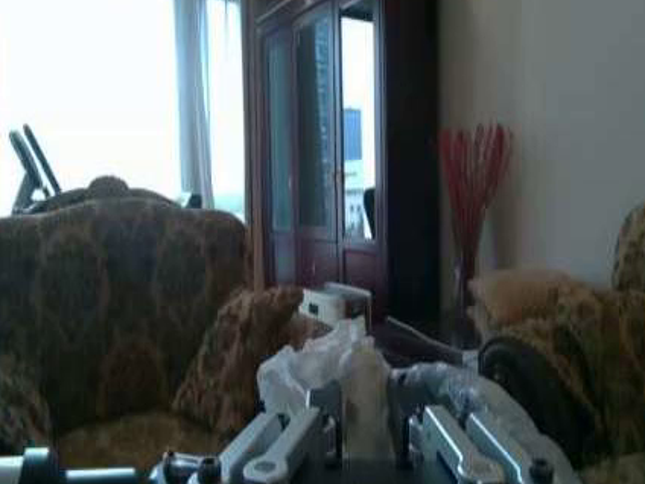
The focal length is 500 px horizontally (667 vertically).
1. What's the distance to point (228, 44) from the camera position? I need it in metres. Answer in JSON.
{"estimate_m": 4.11}
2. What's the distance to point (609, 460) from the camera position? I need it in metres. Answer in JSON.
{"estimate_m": 1.30}
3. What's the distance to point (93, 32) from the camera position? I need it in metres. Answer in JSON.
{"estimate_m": 3.76}
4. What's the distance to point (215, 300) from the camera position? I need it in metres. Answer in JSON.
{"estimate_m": 1.87}
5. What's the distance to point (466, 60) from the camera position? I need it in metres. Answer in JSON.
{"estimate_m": 2.76}
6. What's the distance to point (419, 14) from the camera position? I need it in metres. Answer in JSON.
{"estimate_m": 2.83}
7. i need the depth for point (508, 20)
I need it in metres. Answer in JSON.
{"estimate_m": 2.53}
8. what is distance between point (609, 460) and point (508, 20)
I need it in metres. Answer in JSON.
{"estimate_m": 1.79}
